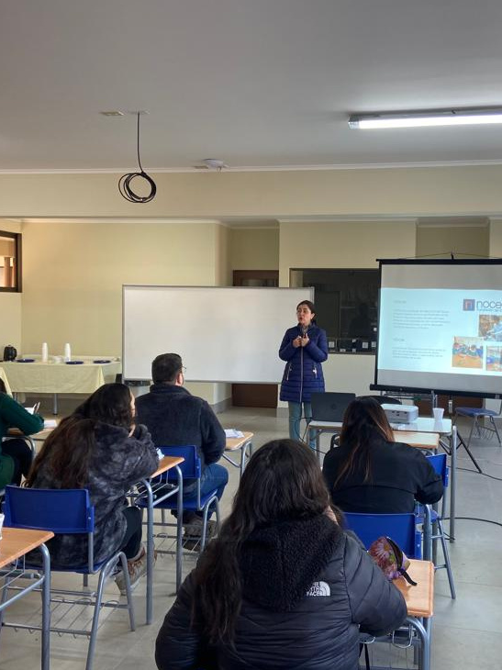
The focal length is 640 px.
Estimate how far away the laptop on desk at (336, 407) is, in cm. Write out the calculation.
Opposite edges: (311, 397), (355, 397)
Real size ≈ 32.7 cm
Apparent size = 355 − 311 = 44 px
Depth = focal length × real size / apparent size = 640 × 32.7 / 44 = 475.6 cm
